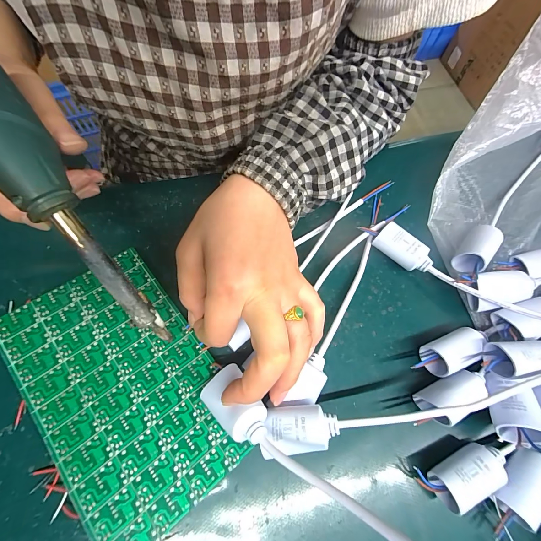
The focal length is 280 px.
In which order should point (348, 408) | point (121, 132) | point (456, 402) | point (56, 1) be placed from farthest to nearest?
point (121, 132)
point (348, 408)
point (456, 402)
point (56, 1)

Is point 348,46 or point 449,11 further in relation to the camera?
point 348,46

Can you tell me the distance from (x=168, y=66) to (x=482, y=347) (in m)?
0.296

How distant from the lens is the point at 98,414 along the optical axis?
0.627 ft

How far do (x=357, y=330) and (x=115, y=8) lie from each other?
27.0 cm

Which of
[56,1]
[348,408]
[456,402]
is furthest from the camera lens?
[348,408]

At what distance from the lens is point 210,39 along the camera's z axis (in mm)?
165

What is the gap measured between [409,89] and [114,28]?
232mm

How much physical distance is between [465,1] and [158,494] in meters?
0.399

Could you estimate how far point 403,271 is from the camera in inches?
10.16

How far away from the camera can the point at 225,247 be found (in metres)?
0.170

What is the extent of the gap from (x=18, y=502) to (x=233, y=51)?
1.073 feet

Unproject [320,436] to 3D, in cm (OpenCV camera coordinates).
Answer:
(3.2, 10.4, 17.4)

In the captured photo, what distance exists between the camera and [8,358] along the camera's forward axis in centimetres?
19.8

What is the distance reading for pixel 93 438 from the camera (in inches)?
7.28

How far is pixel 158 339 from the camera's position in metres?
0.217

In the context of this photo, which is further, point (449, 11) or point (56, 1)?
point (449, 11)

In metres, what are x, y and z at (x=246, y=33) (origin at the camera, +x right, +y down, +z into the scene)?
(-0.014, -0.143, 0.167)

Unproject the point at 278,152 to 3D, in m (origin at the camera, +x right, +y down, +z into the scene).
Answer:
(0.006, -0.083, 0.196)

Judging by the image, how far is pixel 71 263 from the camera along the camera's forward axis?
246 mm

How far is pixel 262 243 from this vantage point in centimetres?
18.0

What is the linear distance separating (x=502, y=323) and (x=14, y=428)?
38.2 centimetres

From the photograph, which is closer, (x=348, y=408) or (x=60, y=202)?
(x=60, y=202)
